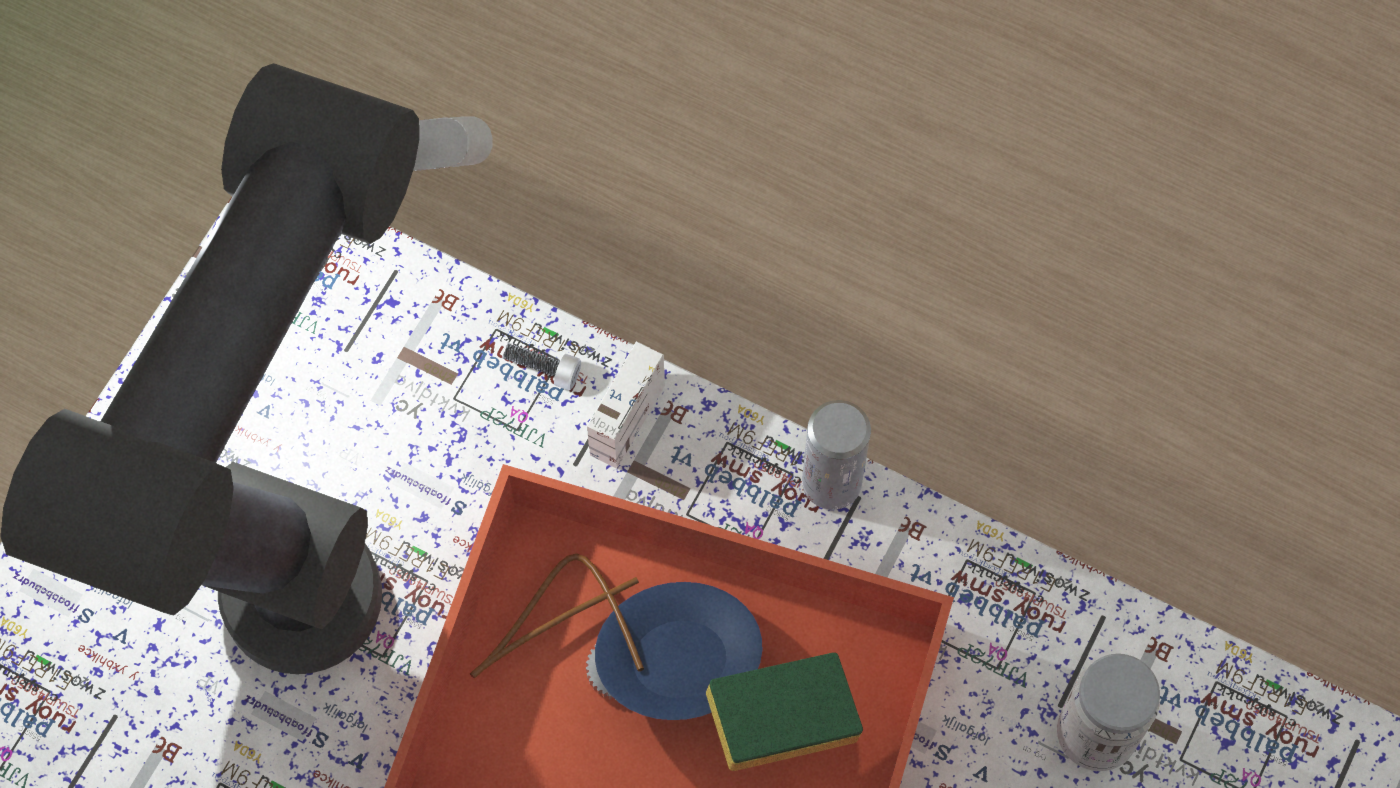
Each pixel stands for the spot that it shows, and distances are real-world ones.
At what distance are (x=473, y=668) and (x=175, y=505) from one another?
1.933ft

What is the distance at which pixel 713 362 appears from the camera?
3.101 m

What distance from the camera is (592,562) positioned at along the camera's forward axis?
2192mm

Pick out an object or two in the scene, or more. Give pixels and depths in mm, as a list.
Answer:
- can (835, 454): 2092 mm

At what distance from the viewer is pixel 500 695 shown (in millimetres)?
2147

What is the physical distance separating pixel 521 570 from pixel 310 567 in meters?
0.250

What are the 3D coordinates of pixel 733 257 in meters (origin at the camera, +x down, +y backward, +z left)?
(-0.171, -3.155, -0.042)

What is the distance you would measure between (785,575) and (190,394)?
0.653 metres

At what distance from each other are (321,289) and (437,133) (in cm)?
34.4

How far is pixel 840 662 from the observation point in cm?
208.7

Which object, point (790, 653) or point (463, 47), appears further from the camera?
point (463, 47)

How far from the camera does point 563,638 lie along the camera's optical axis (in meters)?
2.166

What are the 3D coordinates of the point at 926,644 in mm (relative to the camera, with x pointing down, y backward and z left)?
(216, -2164, -195)

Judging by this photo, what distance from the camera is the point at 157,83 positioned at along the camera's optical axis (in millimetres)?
3249

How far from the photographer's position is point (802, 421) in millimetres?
3071

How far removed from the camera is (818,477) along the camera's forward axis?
2.148m

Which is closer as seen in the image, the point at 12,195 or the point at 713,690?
the point at 713,690

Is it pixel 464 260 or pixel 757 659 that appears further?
pixel 464 260
